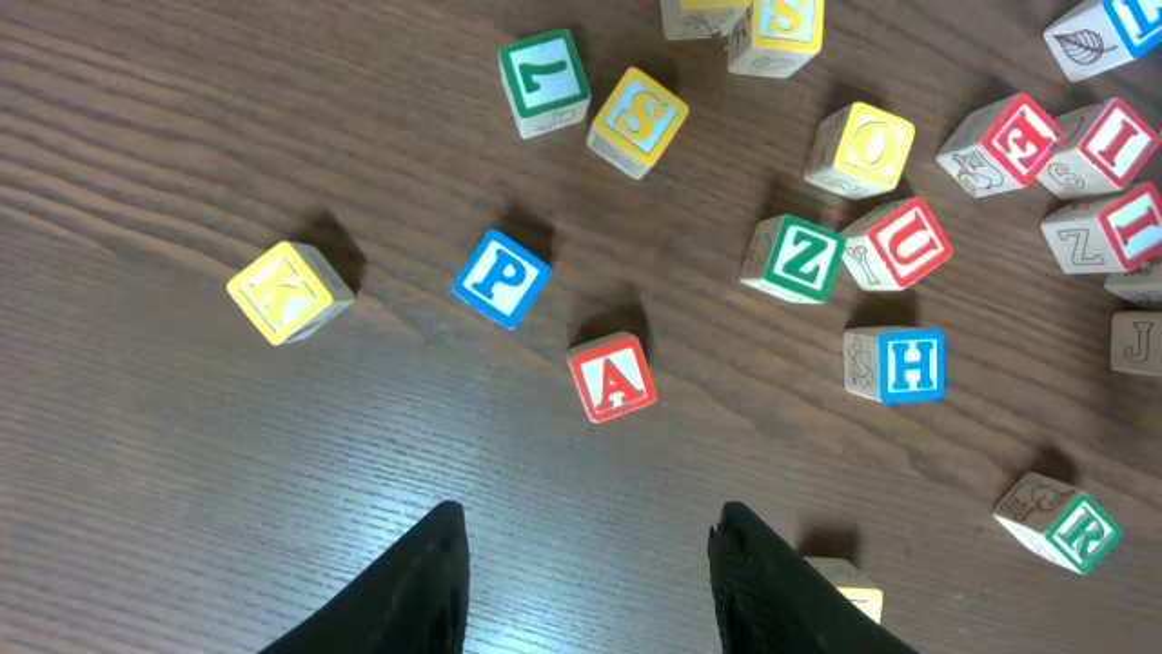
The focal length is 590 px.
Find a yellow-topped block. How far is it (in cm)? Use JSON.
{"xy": [293, 293], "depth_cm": 22.8}
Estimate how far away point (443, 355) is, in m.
0.265
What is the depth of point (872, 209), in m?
0.277
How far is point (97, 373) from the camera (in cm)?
25.2
